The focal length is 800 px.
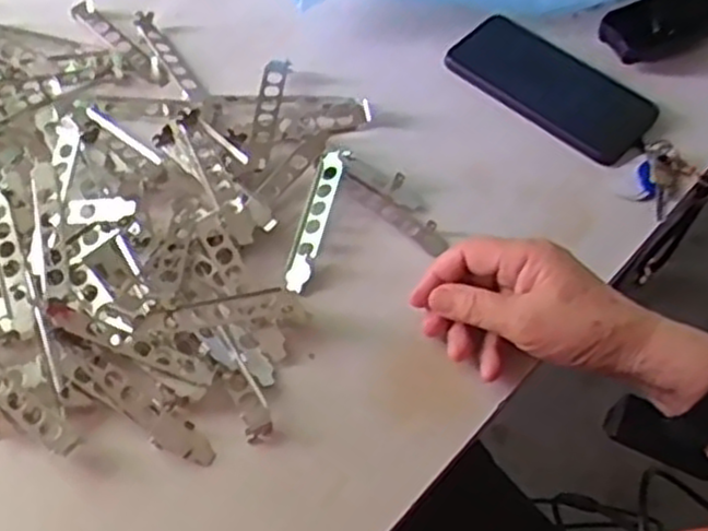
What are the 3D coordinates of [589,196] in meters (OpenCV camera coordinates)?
(0.173, -0.051, 0.621)

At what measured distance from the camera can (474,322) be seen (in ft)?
1.688

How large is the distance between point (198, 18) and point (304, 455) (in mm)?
405

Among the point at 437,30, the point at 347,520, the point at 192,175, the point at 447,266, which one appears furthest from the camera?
the point at 437,30

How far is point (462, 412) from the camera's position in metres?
0.519

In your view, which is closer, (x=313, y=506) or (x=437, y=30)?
(x=313, y=506)

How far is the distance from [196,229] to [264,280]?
6.2 cm

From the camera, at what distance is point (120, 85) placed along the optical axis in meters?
0.653

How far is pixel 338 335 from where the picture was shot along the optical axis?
546mm

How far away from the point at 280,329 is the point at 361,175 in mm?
143

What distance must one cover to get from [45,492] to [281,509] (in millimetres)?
145

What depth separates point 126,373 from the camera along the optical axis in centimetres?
50.2

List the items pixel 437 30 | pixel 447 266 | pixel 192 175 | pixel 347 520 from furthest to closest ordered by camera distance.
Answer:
pixel 437 30 → pixel 192 175 → pixel 447 266 → pixel 347 520

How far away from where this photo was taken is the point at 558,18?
0.734 meters

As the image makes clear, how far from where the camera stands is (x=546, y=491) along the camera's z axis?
126.0cm

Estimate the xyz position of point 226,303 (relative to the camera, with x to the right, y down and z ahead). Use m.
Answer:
(-0.086, 0.026, 0.536)

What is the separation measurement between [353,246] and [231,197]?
0.315 ft

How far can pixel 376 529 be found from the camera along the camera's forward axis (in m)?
0.471

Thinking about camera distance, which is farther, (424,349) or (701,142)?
(701,142)

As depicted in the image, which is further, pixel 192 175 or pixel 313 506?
pixel 192 175

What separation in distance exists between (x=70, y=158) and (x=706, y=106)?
1.632 ft

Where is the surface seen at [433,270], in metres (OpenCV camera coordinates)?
(0.050, 0.004, 0.527)

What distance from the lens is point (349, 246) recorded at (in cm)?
58.2
